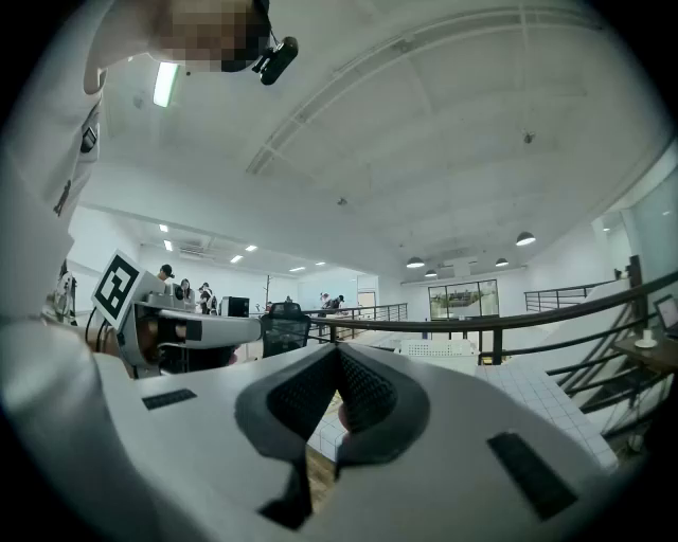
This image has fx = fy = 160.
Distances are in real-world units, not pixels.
Q: Quick check: how far is the spot at [460, 364] from the spot at [288, 214]? Use a full sentence.
A: The actual distance between the spot at [460, 364] and the spot at [288, 214] is close to 3.31 meters.
Q: Quick check: how far is the spot at [460, 216] from the spot at [457, 208]? Use a full sentence.
A: The actual distance between the spot at [460, 216] and the spot at [457, 208] is close to 0.46 meters.
Q: Quick check: how far is the spot at [384, 148] from the spot at [285, 236]? Use a full sentence.
A: The actual distance between the spot at [384, 148] and the spot at [285, 236] is close to 2.43 meters.
